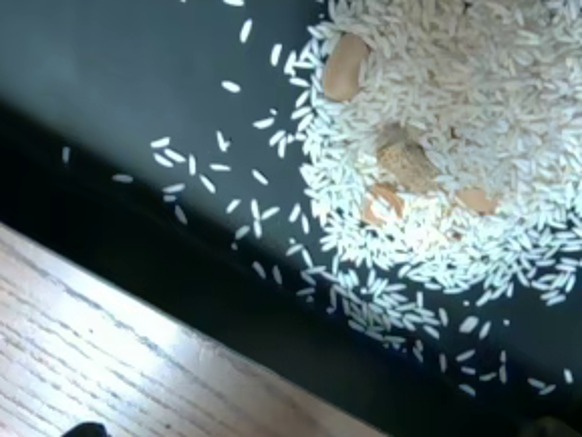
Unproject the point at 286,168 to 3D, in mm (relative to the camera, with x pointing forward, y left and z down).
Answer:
(208, 1, -16)

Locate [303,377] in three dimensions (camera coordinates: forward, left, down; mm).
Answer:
(186, -4, 45)

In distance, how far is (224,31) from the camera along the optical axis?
0.199 m

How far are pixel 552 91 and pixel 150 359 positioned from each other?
15.8cm

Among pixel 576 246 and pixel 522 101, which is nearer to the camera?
pixel 522 101

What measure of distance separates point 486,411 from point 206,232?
0.116 meters

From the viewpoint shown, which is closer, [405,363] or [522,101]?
[522,101]

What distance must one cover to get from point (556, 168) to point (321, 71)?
0.079m

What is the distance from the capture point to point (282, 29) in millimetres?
198

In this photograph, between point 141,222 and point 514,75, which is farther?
point 141,222

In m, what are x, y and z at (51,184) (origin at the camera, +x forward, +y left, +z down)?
(0.205, 0.074, -0.011)

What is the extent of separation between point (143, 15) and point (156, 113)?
29mm

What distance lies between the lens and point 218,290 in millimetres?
202

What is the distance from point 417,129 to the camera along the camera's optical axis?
7.68 inches

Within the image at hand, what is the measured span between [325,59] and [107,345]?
0.122m

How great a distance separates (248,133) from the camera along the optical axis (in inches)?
8.11

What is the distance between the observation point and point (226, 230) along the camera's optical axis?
214 millimetres

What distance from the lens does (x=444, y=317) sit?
22.0 cm

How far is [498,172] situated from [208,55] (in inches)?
3.75

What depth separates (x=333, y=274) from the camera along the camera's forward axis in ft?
0.712

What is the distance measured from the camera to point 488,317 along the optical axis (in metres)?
0.220
